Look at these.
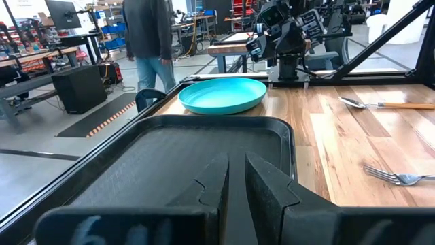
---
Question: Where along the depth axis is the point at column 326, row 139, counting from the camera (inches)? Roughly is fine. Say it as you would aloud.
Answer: Sixteen inches.

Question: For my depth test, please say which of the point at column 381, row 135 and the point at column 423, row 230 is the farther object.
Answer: The point at column 381, row 135.

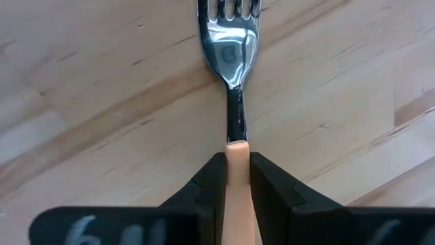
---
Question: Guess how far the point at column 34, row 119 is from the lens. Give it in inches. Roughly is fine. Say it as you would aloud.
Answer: Three inches.

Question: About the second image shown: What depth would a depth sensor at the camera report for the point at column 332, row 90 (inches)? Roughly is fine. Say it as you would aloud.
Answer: Four inches.

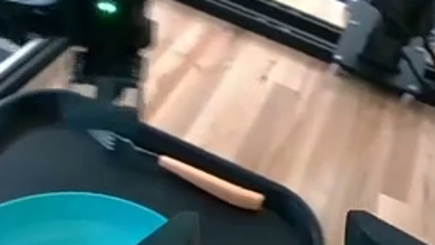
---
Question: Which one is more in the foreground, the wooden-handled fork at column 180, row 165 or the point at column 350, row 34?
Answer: The wooden-handled fork at column 180, row 165.

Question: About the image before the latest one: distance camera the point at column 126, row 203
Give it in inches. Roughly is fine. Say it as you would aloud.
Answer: Four inches.

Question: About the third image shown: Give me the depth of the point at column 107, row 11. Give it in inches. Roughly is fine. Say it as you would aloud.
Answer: Fourteen inches.

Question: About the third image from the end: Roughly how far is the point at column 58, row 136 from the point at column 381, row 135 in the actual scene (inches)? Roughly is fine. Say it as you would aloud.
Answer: One hundred eighteen inches.

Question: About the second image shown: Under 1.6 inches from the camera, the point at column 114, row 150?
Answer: No.

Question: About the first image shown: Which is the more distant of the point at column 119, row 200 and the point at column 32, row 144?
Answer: The point at column 32, row 144.

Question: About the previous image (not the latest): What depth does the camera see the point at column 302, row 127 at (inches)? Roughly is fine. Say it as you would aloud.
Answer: Four inches.

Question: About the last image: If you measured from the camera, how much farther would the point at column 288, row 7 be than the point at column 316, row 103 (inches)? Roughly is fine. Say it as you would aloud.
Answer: Five inches.

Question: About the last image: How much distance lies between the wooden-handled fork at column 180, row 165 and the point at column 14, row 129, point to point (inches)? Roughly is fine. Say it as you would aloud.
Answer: Seven inches.

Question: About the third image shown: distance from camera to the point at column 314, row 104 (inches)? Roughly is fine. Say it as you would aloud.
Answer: Twenty-six inches.

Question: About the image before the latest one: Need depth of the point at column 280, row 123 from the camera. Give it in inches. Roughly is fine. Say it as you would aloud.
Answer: Four inches.

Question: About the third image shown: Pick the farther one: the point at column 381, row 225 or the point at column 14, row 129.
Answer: The point at column 14, row 129.

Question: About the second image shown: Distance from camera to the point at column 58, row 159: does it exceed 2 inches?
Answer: Yes.

